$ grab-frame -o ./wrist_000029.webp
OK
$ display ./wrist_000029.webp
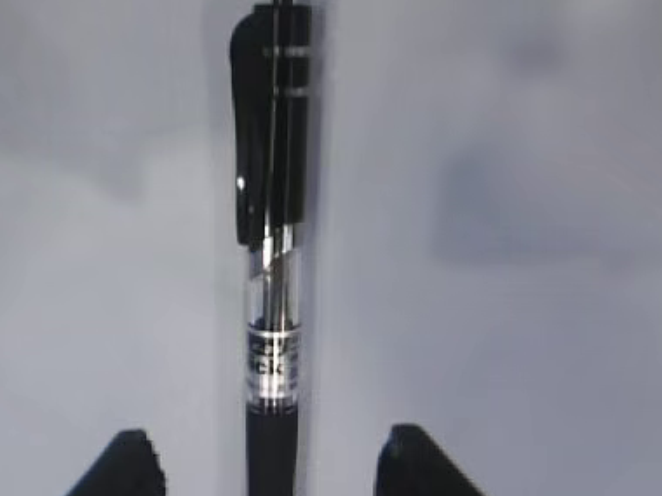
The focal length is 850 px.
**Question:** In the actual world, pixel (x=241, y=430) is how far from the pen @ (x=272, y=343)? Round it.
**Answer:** Approximately 3 cm

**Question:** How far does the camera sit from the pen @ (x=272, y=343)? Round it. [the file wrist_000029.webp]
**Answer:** Approximately 18 cm

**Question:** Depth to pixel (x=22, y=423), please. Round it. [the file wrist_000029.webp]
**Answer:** Approximately 20 cm

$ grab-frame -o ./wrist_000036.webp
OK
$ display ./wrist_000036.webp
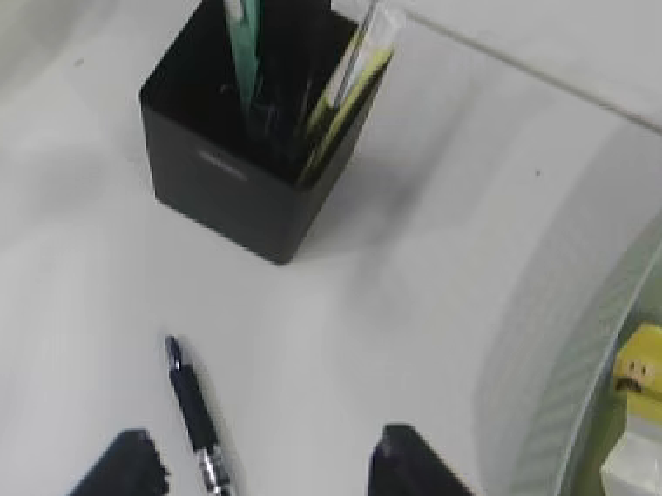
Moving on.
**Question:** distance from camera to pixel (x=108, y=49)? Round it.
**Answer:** Approximately 43 cm

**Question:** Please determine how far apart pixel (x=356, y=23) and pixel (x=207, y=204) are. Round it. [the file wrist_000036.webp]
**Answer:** Approximately 10 cm

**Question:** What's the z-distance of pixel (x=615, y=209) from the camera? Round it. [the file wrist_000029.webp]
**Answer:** Approximately 18 cm

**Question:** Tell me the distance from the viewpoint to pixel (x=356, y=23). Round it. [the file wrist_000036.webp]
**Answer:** Approximately 33 cm

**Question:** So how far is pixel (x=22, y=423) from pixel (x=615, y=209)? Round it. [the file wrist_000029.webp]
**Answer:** Approximately 14 cm

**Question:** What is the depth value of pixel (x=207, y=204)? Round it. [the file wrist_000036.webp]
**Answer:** Approximately 37 cm

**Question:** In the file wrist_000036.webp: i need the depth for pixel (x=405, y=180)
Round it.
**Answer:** Approximately 42 cm

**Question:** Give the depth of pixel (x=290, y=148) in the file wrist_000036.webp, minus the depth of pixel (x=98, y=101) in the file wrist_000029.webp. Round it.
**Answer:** 18 cm

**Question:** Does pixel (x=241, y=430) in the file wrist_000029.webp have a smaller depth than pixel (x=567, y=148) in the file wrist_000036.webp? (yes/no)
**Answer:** Yes

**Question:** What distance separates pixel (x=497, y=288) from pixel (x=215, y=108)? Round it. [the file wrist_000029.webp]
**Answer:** Approximately 7 cm

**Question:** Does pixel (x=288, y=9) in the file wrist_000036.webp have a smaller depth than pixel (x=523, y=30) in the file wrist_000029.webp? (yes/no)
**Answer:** No

